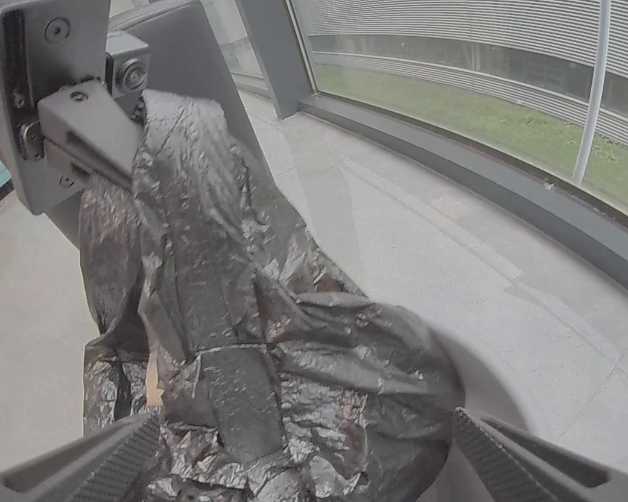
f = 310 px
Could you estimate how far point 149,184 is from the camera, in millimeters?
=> 97mm
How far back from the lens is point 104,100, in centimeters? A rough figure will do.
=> 10cm
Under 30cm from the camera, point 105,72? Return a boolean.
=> True
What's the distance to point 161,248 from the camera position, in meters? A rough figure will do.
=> 0.10m
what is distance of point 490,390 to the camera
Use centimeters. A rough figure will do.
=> 14cm
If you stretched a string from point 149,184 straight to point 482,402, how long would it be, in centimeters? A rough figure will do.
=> 19cm
